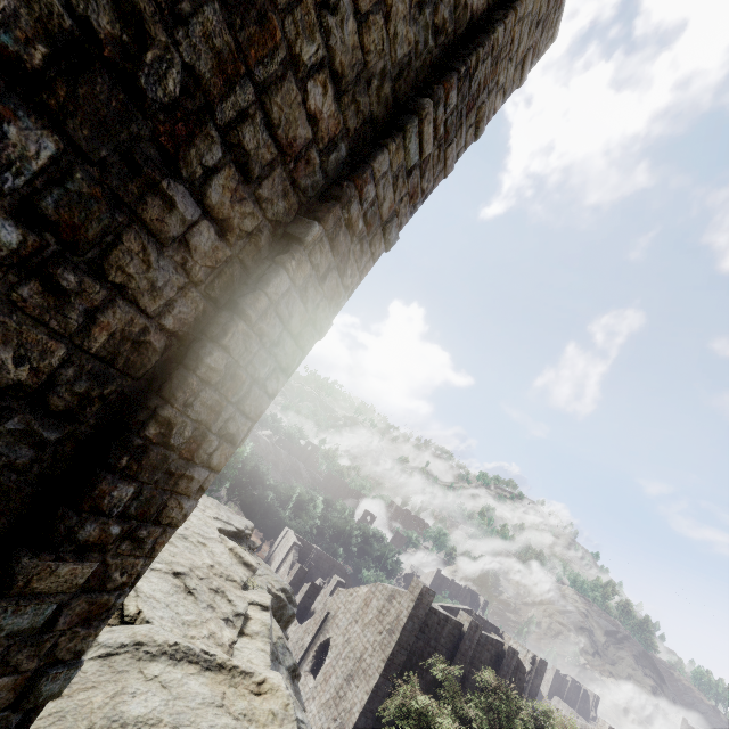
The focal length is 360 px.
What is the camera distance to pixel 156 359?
316cm

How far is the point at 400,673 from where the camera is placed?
24.5 metres

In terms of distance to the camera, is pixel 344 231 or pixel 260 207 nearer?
pixel 260 207

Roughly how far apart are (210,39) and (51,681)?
537 cm

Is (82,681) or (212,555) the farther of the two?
(212,555)

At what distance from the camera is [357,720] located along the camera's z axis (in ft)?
74.5

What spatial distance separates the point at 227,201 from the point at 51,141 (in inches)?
48.2

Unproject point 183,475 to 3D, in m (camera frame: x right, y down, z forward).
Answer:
(-1.80, 1.11, 3.63)

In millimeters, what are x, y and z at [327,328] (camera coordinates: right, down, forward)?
(-486, -471, 4781)

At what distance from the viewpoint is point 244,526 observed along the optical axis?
1661cm

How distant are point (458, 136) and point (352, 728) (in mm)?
31151

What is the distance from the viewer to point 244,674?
597 cm

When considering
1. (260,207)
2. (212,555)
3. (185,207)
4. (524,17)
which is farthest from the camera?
(212,555)

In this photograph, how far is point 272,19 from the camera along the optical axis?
2.81 m

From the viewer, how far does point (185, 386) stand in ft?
10.5

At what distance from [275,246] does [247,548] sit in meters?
15.7

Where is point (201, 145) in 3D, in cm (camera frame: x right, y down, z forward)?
(-123, -165, 275)

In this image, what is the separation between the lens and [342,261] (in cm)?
443

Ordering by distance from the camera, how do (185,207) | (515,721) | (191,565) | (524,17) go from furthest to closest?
(515,721), (191,565), (524,17), (185,207)

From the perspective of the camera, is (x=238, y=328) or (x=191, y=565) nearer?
(x=238, y=328)

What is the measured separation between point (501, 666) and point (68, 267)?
36016 millimetres

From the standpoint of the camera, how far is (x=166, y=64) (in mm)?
2357

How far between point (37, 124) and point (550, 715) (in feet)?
93.5
